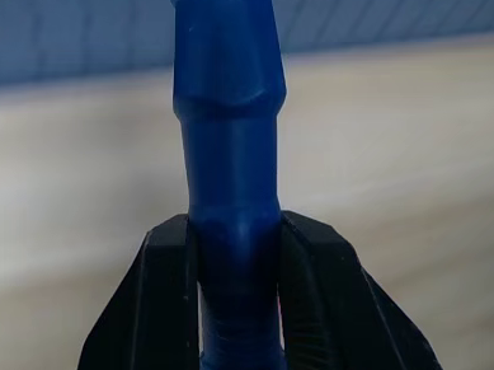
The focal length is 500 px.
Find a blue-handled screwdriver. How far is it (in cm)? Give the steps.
Location: (227, 134)
Opposite edges: (190, 209), (279, 205)
Span in pixels = √((279 - 190)² + (209 - 205)²) = 89 px
Real span ≈ 1.7 cm
Distance = focal length · real span / span in pixels = 500 · 1.7 / 89 = 9.6 cm
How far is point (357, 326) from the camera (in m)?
0.07
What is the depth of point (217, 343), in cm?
9.8
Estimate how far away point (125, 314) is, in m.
0.07
